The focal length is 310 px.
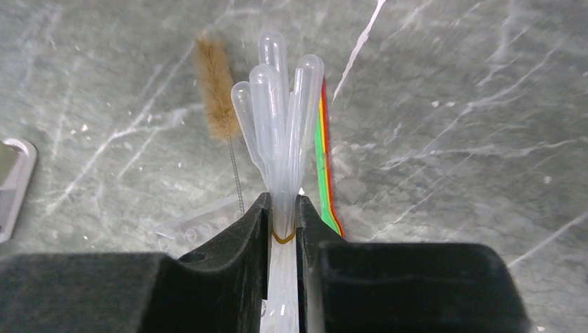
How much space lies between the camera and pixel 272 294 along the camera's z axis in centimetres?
25.2

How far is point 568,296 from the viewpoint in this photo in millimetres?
212

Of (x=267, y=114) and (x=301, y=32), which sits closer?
(x=267, y=114)

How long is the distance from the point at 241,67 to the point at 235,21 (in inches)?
1.46

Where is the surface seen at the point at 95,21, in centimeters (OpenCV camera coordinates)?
(-17.6, -12.9, 27.0)

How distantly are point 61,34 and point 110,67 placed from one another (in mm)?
59

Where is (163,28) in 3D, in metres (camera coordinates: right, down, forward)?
(-0.110, -0.117, 0.258)

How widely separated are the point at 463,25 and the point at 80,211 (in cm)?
35.8

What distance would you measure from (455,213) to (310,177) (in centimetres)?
11.0

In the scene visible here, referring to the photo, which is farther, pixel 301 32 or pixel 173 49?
pixel 173 49

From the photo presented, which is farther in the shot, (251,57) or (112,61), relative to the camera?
(112,61)

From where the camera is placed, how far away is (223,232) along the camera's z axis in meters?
0.099

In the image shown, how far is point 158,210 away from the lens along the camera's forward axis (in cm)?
26.9

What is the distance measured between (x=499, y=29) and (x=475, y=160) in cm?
9.4

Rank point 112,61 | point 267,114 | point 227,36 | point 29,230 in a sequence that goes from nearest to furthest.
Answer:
point 267,114, point 227,36, point 112,61, point 29,230

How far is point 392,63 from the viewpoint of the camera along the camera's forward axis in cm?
22.5

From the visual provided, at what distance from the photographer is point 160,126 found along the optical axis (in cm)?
26.4

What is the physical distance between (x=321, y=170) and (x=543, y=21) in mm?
184

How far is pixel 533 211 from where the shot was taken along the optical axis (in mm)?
213

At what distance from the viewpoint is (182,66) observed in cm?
25.7

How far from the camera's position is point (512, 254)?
217 millimetres

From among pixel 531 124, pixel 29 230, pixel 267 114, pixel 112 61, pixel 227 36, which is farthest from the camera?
pixel 29 230

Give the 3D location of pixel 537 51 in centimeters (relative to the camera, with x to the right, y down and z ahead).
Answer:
(16.8, -8.0, 20.6)
